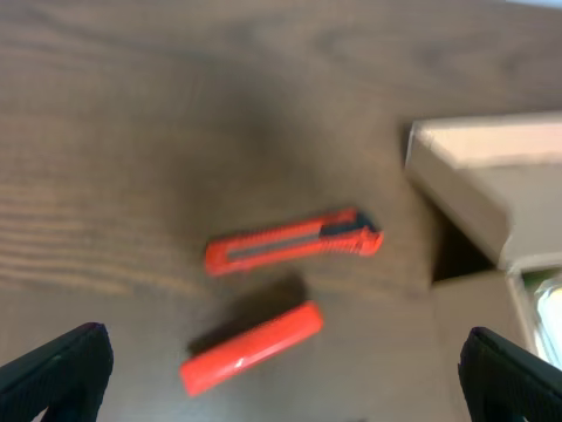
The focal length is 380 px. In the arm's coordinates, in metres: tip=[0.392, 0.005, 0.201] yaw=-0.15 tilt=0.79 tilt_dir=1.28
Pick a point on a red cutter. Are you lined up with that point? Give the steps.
Red cutter: at (342, 232)
Spot straight below the gripper: (244, 340)
Offset right in the image: about 0.078 m
Offset up in the image: about 0.086 m
Image right, in the arm's axes = (cos(yaw), sin(yaw)) = (cos(-0.15), sin(-0.15)) = (0.989, -0.149)
Image up, in the arm's axes = (-sin(yaw), cos(yaw)) = (0.149, 0.989)
Move = offset right * image right + offset up * image up = 0.078 * (0.989, -0.149) + 0.086 * (0.149, 0.989) = (0.090, 0.073) m
Target = tip + move = (0.392, 0.005) + (0.090, 0.073) = (0.482, 0.078) m
Length of the move = sqrt(0.090^2 + 0.073^2) = 0.116 m
Lined up (within 0.02 m)? 0.116 >= 0.02, so no
